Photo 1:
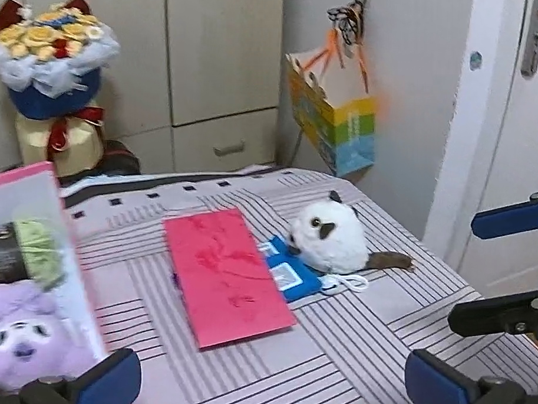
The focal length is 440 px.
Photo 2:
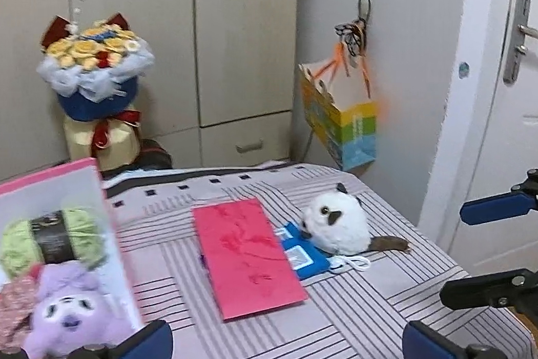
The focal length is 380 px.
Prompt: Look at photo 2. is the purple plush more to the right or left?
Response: Left

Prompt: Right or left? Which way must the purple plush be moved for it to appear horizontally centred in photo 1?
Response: Right

